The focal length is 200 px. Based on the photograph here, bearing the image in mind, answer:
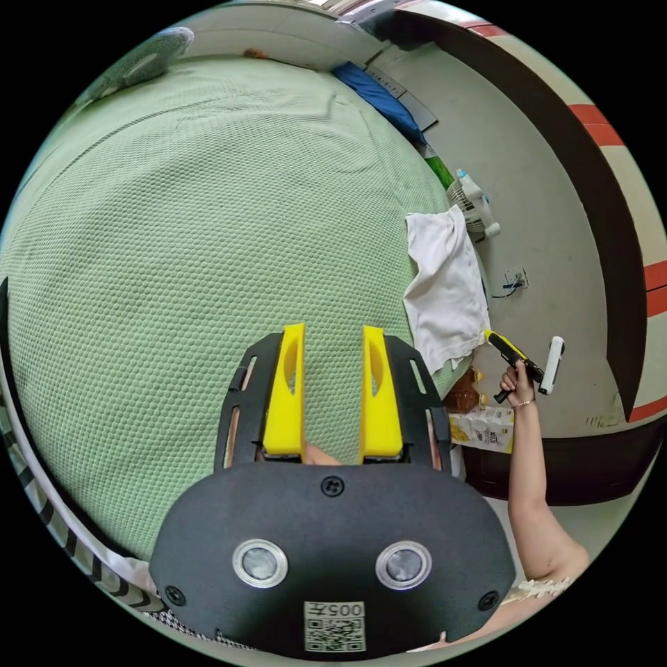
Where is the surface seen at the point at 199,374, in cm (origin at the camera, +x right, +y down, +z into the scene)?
(-13.6, 3.4, 16.2)

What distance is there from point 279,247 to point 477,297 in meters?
0.523

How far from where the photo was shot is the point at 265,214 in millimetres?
200

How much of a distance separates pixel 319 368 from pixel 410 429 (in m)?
0.170

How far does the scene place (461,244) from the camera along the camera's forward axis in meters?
0.427

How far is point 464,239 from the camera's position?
0.438m

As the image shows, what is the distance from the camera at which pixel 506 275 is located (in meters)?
0.728

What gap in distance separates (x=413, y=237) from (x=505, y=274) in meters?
0.783

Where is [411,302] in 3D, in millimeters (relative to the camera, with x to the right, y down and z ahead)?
(134, -67, 334)

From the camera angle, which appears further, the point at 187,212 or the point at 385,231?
the point at 385,231

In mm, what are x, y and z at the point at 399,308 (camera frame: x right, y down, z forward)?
(105, -53, 321)

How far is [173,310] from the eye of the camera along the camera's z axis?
0.493ft

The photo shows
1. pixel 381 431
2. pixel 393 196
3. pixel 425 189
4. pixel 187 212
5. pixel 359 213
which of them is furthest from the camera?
pixel 425 189

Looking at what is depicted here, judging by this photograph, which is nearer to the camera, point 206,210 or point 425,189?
point 206,210

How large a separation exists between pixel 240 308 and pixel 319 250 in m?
0.127

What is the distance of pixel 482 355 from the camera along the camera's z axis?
960 millimetres

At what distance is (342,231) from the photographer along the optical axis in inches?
10.30

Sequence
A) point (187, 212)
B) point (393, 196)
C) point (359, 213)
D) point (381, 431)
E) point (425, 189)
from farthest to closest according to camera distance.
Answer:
1. point (425, 189)
2. point (393, 196)
3. point (359, 213)
4. point (187, 212)
5. point (381, 431)

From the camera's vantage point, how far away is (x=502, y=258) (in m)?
0.714

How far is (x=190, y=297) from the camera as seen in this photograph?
0.526 feet

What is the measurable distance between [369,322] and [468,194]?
693mm

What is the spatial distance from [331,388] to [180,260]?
0.746 feet

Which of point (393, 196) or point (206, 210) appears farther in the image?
point (393, 196)
